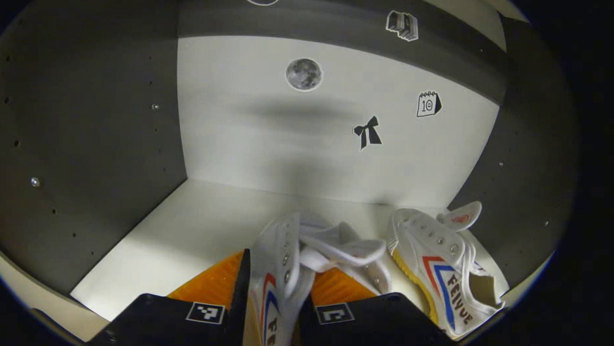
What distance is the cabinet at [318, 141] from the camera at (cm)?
Around 25.8 cm.

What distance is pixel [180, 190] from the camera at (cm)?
Around 25.8 cm.

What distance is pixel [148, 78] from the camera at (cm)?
Around 14.3 cm.

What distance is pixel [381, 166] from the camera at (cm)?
Around 28.2 cm.

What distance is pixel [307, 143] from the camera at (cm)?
Around 26.0 cm.

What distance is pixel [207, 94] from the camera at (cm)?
Around 21.5 cm.

